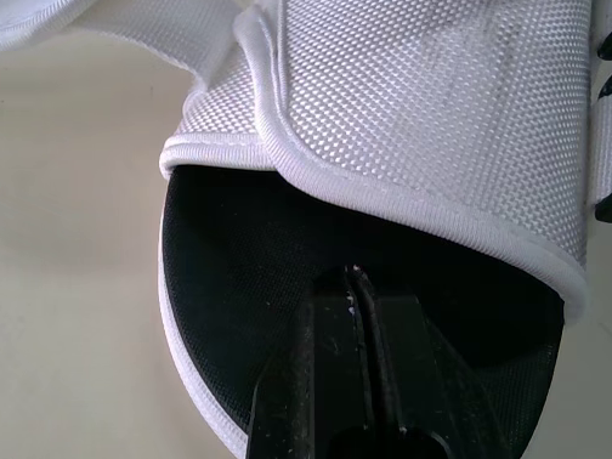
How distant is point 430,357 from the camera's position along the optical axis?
6.4cm

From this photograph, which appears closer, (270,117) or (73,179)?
(270,117)

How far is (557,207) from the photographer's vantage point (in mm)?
89

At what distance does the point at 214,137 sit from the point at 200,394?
0.058 meters

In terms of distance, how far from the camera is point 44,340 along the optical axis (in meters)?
0.114

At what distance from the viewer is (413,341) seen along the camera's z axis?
6.5 cm

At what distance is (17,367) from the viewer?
0.110m

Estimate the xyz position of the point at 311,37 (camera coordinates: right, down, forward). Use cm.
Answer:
(0.1, -4.0, 10.2)

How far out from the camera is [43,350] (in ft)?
0.369

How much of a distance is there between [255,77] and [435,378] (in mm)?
72

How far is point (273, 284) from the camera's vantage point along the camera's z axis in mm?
103

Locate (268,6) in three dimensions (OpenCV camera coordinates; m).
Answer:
(-0.008, -0.051, 0.109)

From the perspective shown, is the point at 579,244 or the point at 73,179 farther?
the point at 73,179

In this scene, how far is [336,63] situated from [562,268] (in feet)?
0.192

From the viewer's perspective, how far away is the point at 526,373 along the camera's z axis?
0.348 ft

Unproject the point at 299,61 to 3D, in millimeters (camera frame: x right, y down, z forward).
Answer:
(-1, -35, 100)

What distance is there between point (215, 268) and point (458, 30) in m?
0.073

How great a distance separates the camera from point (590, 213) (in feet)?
0.311

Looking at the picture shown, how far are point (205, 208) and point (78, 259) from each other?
0.041m
